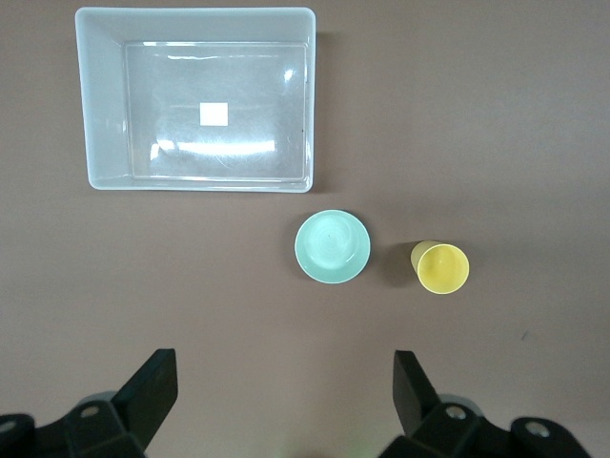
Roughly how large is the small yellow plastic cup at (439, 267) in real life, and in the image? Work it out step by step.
Actual size ≈ 8.5 cm
Edge pixels: (414, 267), (469, 267)
Size in pixels = 469 - 414 = 55 px
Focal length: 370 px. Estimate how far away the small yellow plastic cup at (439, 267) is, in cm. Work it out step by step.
Depth = focal length * actual size / size in pixels = 370 * 8.5 / 55 = 57.2 cm
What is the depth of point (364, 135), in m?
0.603
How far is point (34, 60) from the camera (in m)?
0.596
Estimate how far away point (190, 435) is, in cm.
70.6
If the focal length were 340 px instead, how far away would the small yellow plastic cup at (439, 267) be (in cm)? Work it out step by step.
Depth = focal length * actual size / size in pixels = 340 * 8.5 / 55 = 52.5 cm
